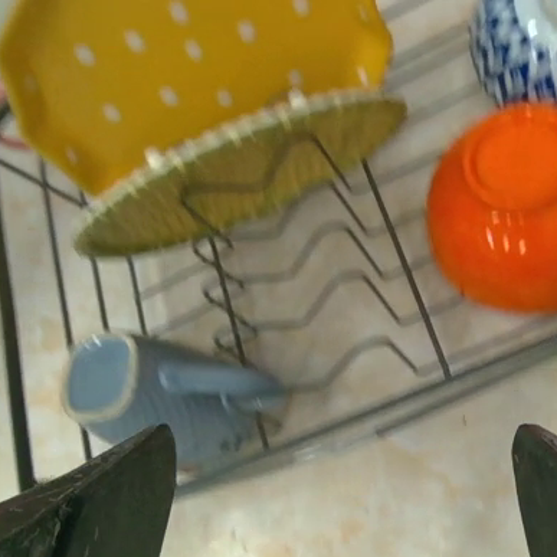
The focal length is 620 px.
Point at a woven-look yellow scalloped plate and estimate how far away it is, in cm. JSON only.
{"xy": [241, 171], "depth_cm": 33.4}
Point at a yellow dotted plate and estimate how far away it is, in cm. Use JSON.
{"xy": [130, 72], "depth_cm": 31.2}
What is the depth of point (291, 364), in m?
0.383
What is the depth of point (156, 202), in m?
0.305
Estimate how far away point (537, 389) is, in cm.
33.5
